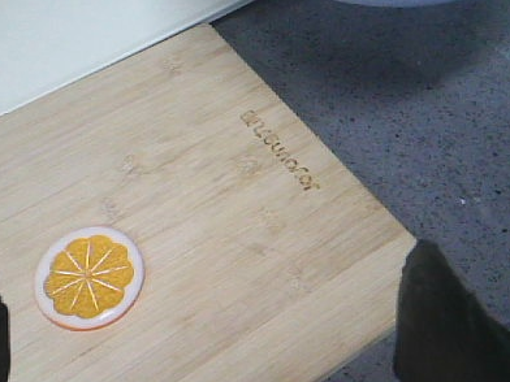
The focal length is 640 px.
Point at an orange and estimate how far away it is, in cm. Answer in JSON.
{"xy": [90, 274], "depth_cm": 33.1}
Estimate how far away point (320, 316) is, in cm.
32.0
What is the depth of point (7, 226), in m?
0.353
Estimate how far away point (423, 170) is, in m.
0.385
